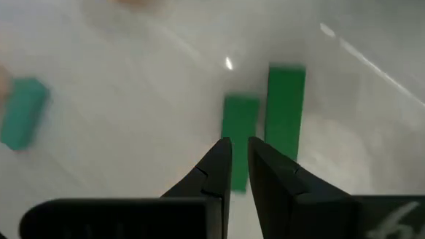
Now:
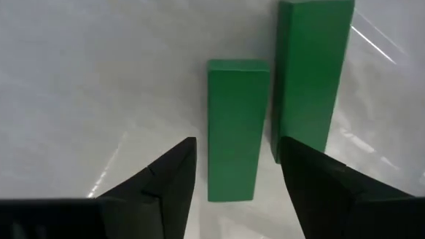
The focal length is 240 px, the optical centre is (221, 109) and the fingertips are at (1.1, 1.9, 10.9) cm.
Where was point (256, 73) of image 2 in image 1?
[252, 102]
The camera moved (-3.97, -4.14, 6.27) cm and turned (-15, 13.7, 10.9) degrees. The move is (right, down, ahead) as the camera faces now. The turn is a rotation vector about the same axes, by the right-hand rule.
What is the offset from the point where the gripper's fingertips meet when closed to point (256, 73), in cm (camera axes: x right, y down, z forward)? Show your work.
In image 1: (252, 102)
Lens distortion: small
With the camera's turn undone = (252, 102) rotated by (15, -13.7, -10.9) degrees = (186, 37)
Shift in x = 186 - 256 = -70 px
Pixels from centre = 186 - 221 = -35 px
Depth = (focal length * move right - pixels from centre * move ahead) / shift = (240 * (-3.97) - (-35) * 6.27) / (-70) = (-952.8 - (-219.45)) / (-70) = -733.35 / (-70) = 10.5 cm
Right of the camera = (x - centre x) * depth / focal length = (256 - 221) * 10.5 / 240 = 1.5 cm
Down from the camera = (y - centre y) * depth / focal length = (73 - 109) * 10.5 / 240 = -1.6 cm
Offset = (right, down, depth) - fingertips = (1.5, -1.6, 10.5) - (1.1, 1.9, 10.9) = (0.4, -3.5, -0.4) cm
Between the fingers? no
